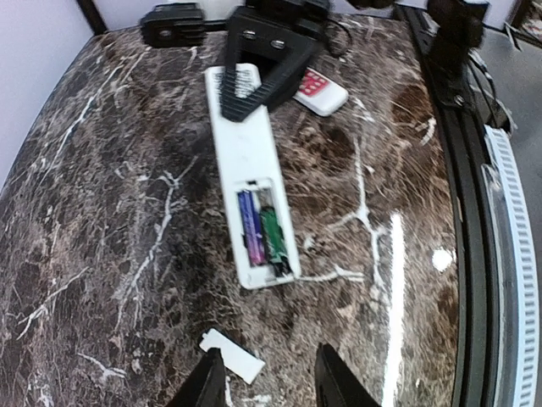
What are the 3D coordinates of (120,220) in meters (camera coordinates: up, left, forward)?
(-0.019, 0.175, 0.327)

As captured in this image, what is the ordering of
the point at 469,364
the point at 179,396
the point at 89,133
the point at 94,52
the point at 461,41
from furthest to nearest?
the point at 94,52 → the point at 89,133 → the point at 461,41 → the point at 469,364 → the point at 179,396

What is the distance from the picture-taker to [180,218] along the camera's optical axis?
0.319 m

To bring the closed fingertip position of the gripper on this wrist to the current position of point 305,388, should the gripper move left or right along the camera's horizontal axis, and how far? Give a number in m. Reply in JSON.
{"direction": "right", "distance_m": 0.036}

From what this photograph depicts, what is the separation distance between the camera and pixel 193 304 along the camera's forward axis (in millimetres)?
278

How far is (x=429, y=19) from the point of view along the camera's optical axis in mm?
447

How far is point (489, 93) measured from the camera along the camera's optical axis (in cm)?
34.9

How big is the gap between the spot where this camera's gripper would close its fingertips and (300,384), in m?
0.187

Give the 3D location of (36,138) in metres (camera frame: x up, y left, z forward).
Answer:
(0.122, 0.422, 0.417)

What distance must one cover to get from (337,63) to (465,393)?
0.464 m

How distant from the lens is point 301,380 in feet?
0.780

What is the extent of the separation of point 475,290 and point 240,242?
0.266m

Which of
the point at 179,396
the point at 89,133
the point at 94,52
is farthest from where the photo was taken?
the point at 94,52

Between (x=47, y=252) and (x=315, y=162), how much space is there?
375mm

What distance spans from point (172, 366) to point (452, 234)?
331 millimetres

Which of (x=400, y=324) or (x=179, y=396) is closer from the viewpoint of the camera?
(x=179, y=396)

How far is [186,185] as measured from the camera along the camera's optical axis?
1.102ft

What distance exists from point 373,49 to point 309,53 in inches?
12.58

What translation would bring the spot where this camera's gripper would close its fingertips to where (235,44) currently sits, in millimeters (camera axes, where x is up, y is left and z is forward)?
(161, 21, 82)

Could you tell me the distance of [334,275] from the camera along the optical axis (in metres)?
0.277

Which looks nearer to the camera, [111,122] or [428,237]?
[428,237]

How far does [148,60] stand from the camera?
0.457 metres

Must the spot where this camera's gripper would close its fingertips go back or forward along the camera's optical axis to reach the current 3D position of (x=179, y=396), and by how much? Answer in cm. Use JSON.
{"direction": "back", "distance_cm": 3.1}

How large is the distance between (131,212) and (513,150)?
0.528 metres

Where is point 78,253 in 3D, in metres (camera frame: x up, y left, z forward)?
(-0.061, 0.235, 0.314)

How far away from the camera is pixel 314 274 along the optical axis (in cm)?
27.9

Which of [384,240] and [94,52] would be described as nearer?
[384,240]
